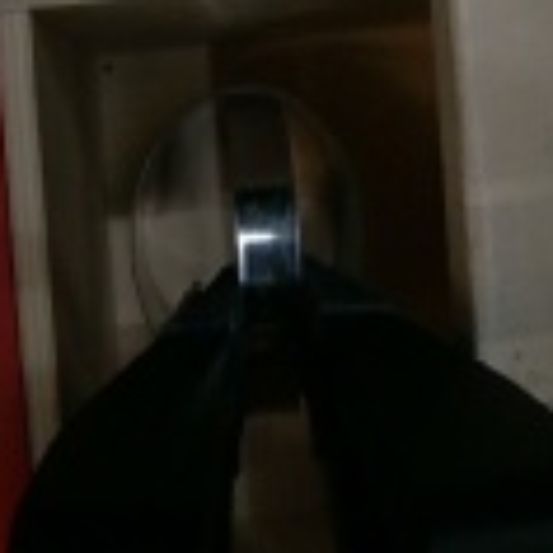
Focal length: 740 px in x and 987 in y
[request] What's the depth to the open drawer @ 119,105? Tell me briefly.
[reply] Around 0.192 meters.
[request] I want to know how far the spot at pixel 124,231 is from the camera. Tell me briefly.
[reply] 0.193 meters.
